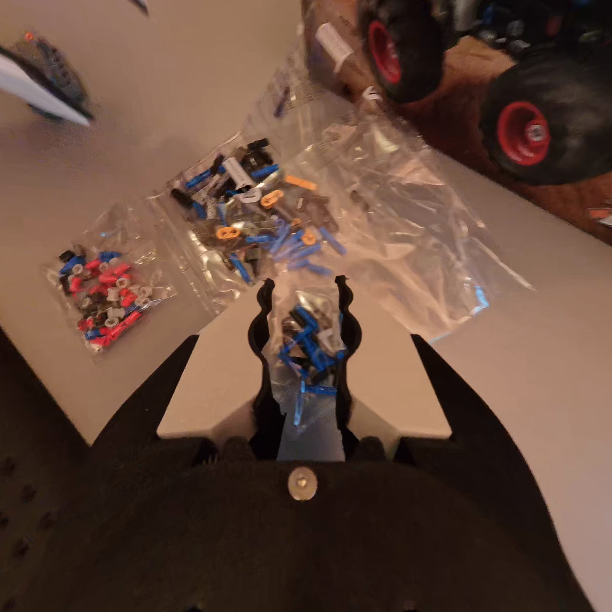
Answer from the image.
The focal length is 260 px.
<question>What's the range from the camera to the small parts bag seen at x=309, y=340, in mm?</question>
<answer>Somewhere near 168 millimeters.</answer>
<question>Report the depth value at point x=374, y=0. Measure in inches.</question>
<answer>That's 5 inches.</answer>
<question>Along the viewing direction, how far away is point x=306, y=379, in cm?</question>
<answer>The camera is 17 centimeters from point x=306, y=379.</answer>
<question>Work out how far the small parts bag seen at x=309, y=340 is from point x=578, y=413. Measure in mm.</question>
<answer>~164 millimeters</answer>
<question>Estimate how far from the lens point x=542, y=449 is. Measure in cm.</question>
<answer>I'd say 15 centimeters.</answer>
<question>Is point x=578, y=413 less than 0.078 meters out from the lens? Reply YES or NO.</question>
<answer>NO</answer>
